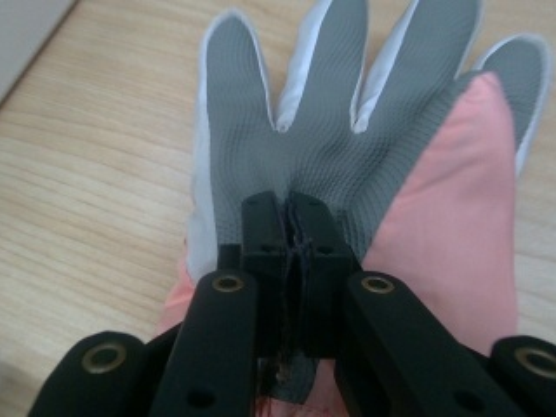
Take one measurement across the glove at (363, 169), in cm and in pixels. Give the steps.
Physical size ≈ 10.4 cm
Edge pixels: (194, 147), (513, 190)
Size in the image = √((513 − 194)² + (190 − 147)²) = 322 px
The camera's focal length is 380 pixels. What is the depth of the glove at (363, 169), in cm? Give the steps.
Distance from the camera = focal length × physical size / size in the image = 380 × 10.4 / 322 = 12.3 cm
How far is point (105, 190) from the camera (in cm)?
16.9
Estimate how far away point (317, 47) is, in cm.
15.4
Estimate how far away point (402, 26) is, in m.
0.157
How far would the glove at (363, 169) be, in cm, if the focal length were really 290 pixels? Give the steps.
Distance from the camera = focal length × physical size / size in the image = 290 × 10.4 / 322 = 9.4 cm
